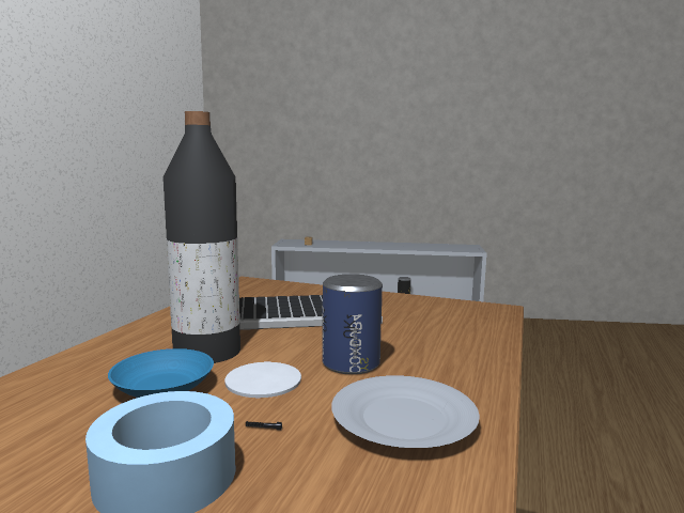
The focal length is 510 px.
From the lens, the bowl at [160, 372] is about twenty-four inches away.
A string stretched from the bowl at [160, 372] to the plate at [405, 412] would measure twelve inches.
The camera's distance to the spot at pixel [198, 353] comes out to twenty-four inches.
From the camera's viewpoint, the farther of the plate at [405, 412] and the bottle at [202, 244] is the bottle.
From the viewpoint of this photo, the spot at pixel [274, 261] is seventy-nine inches away.
